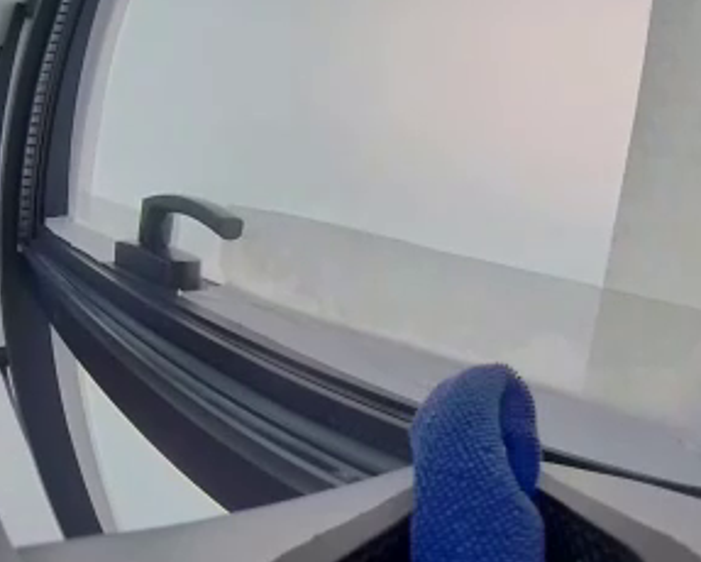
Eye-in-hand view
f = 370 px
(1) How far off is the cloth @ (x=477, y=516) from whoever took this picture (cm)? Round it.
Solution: Approx. 6 centimetres.
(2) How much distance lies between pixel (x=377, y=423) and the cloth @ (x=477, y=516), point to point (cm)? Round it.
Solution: Approx. 8 centimetres.
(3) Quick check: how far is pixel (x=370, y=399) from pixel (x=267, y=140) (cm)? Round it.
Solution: Approx. 18 centimetres.
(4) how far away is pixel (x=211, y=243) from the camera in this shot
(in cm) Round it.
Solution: Approx. 30 centimetres.
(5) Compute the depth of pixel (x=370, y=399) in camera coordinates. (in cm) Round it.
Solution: Approx. 15 centimetres.
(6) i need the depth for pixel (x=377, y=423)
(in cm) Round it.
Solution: Approx. 14 centimetres.
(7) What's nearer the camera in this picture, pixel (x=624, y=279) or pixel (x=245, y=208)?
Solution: Pixel (x=624, y=279).
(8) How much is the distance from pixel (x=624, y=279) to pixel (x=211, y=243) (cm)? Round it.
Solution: Approx. 29 centimetres.
